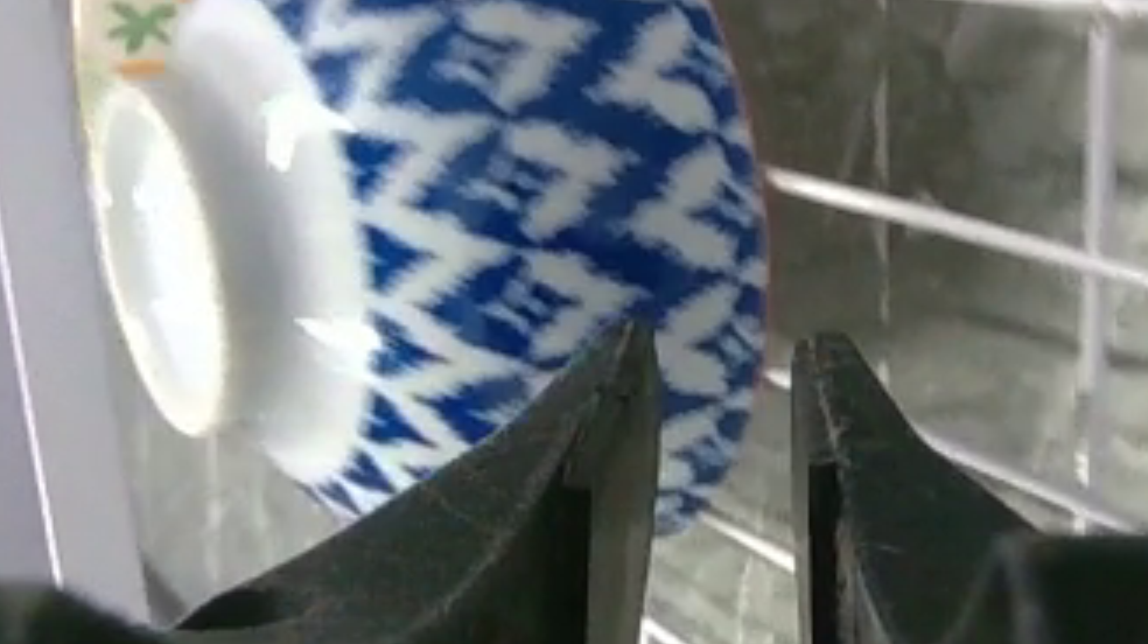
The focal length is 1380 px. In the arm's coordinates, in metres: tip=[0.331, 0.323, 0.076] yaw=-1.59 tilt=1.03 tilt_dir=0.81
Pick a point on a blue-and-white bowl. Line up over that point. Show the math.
Blue-and-white bowl: pixel (439, 145)
Spot straight below the gripper: (1127, 234)
Offset right in the picture ~ -0.035 m
Offset up in the picture ~ 0.018 m
Picture right, in the arm's axes = (cos(yaw), sin(yaw)) = (cos(-1.59), sin(-1.59)) = (-0.019, -1.000)
Picture up, in the arm's axes = (-sin(yaw), cos(yaw)) = (1.000, -0.019)
Move = offset right * picture right + offset up * picture up = -0.035 * (-0.019, -1.000) + 0.018 * (1.000, -0.019) = (0.019, 0.035) m
Goal = tip + move = (0.331, 0.323) + (0.019, 0.035) = (0.350, 0.358) m
Length of the move = sqrt(0.019**2 + 0.035**2) = 0.040 m
Lined up to begin with (within 0.02 m)? 0.040 >= 0.02, so no
